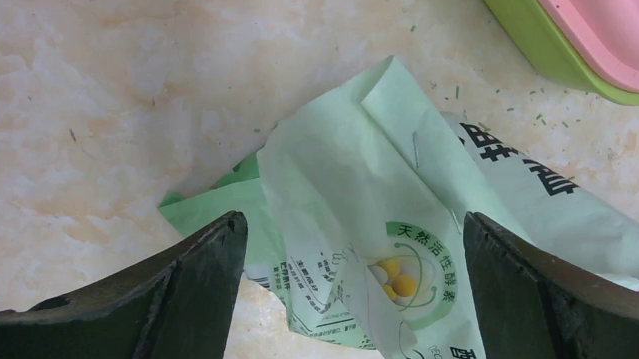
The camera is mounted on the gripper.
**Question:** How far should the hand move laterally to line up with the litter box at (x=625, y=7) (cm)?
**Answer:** right 16.4

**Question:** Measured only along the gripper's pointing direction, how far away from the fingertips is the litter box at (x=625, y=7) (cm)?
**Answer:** 16.0

